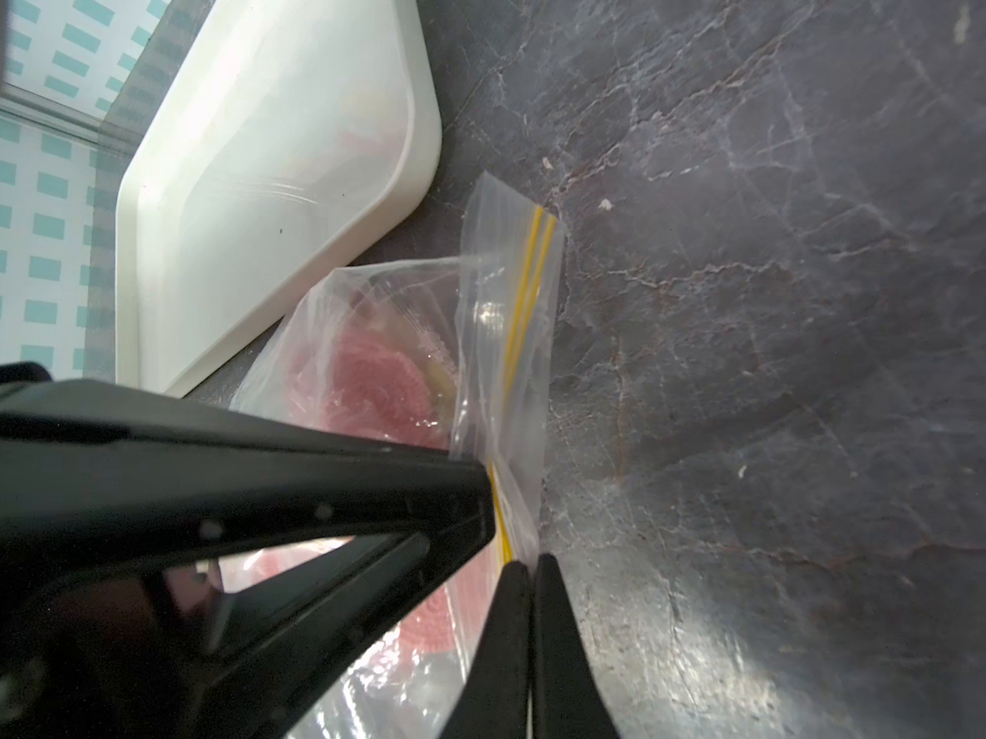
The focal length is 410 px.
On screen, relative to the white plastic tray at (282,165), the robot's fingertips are lower.
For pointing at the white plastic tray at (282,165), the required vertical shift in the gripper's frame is up.
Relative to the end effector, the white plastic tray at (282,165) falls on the left.
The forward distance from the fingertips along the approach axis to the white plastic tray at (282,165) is 8.9 inches.
